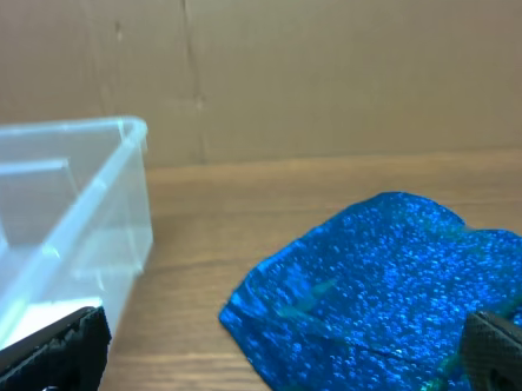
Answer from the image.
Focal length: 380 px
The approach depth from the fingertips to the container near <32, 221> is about 30cm.
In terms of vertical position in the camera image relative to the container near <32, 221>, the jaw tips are further down.
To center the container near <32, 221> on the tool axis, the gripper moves 29cm to the left and 14cm down.
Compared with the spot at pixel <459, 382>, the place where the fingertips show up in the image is higher.
